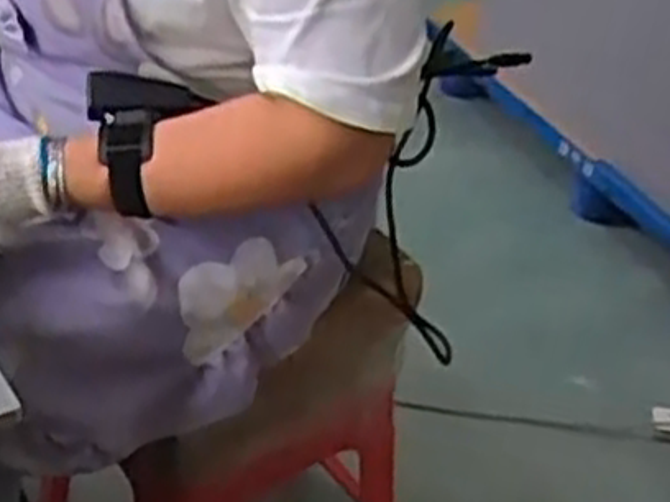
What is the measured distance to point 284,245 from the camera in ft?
2.988

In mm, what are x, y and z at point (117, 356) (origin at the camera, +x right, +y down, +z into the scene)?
(-160, 78, 856)

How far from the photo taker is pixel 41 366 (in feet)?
2.756

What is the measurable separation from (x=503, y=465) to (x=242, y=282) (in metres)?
1.019

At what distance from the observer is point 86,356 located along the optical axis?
849 millimetres

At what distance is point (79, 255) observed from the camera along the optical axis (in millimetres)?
847

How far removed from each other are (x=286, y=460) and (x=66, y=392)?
440mm

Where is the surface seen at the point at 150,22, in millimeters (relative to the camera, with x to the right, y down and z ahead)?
(-124, -154, 789)

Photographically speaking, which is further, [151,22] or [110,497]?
[110,497]

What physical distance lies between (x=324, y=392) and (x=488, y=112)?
1532 mm

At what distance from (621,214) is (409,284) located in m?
1.210

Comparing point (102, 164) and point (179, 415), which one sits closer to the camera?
point (102, 164)

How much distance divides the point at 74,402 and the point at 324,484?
36.13 inches

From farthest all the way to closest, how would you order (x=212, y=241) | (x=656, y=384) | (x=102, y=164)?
(x=656, y=384) > (x=212, y=241) > (x=102, y=164)

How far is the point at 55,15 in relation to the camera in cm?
80.8

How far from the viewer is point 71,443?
85.9cm

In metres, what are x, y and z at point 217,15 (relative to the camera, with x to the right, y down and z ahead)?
(-0.078, -0.155, 0.778)

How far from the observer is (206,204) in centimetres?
84.6

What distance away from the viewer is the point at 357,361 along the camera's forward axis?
3.710 ft

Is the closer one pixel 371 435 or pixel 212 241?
pixel 212 241

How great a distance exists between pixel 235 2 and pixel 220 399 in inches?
12.74

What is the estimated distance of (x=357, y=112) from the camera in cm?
74.0

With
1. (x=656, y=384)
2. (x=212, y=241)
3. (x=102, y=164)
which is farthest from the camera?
(x=656, y=384)
